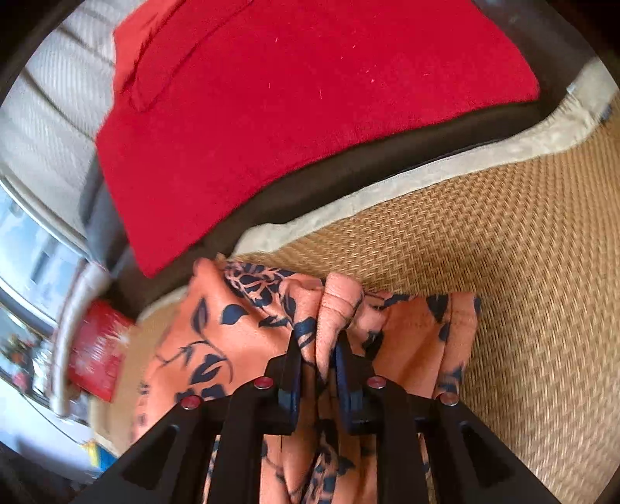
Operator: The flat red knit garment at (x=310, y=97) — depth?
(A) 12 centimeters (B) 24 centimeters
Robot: B
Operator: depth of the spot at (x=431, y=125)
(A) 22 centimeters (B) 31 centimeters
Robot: A
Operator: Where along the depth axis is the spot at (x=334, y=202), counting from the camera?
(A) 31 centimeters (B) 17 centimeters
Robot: A
